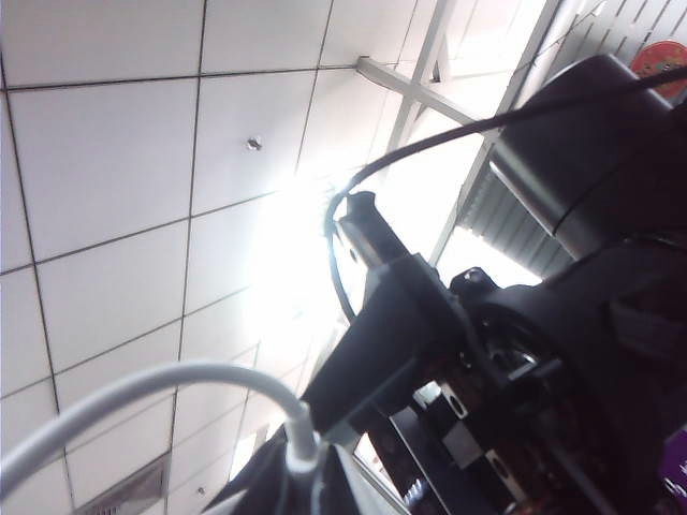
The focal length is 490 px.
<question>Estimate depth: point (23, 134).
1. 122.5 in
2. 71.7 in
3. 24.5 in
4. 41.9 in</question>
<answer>4</answer>
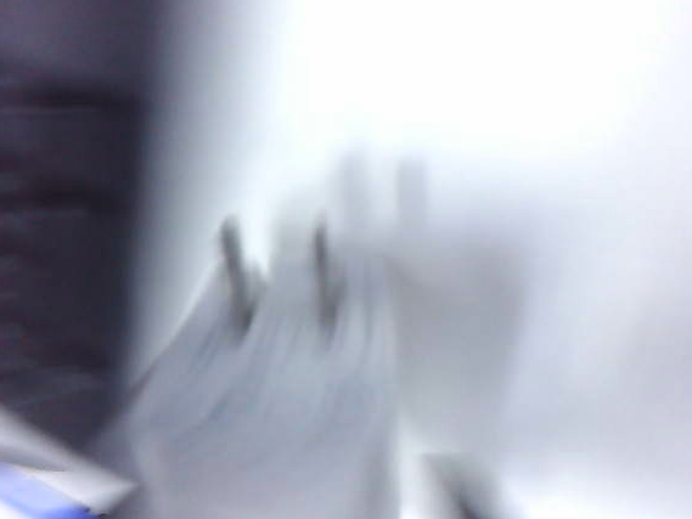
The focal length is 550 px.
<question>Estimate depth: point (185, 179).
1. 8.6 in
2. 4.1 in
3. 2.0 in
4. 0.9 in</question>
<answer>2</answer>
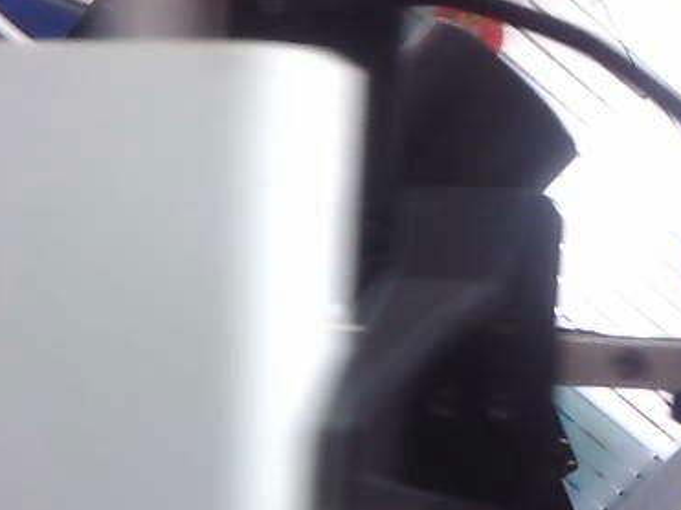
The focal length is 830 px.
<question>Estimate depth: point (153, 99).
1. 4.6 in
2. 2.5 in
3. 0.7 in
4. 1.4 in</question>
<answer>2</answer>
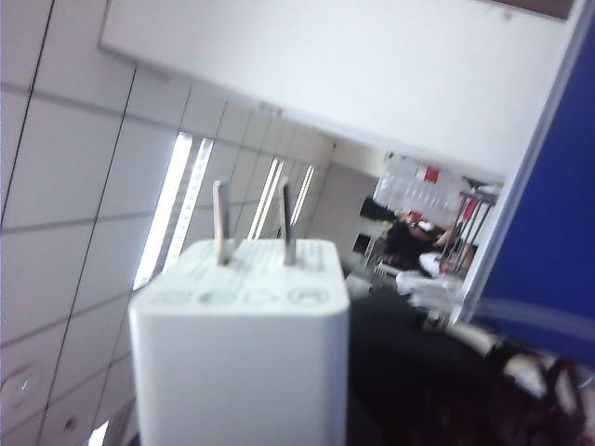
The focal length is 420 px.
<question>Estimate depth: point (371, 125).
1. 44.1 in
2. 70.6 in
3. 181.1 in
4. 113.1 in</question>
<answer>2</answer>
